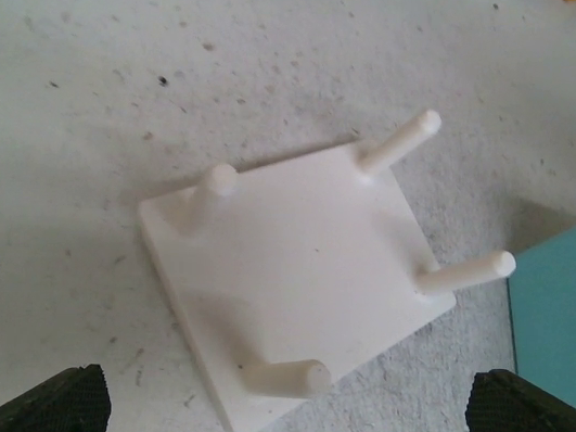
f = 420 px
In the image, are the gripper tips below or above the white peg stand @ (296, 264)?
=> below
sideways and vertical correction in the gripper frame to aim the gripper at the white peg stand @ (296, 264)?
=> right by 0.001 metres; down by 0.034 metres
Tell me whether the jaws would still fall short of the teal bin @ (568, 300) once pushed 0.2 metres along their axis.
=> no
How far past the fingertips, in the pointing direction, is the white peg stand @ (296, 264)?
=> approximately 0.126 metres
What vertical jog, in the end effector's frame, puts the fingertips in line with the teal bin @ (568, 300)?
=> down by 0.071 metres
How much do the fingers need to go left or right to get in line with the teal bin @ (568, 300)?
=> right by 0.170 metres
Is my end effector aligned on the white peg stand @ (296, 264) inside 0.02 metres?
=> no
